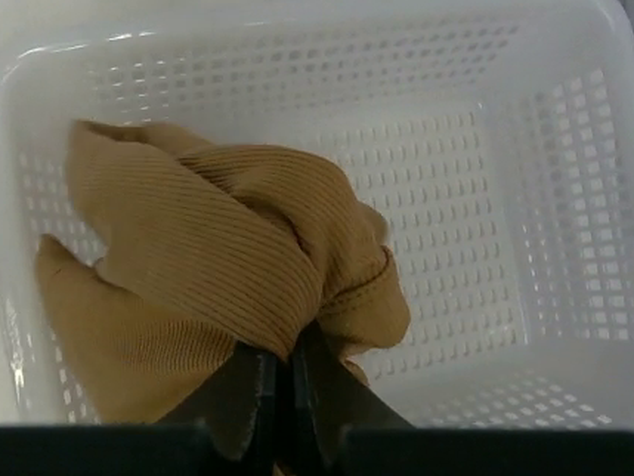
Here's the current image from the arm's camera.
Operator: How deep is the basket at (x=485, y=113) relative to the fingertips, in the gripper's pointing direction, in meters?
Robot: 0.258 meters or so.
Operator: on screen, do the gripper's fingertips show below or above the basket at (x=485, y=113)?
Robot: The gripper's fingertips appear below the basket at (x=485, y=113) in the picture.
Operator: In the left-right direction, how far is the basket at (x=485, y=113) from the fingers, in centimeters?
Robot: Should be 14.0 centimeters right.
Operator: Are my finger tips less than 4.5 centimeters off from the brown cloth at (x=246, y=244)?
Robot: Yes.
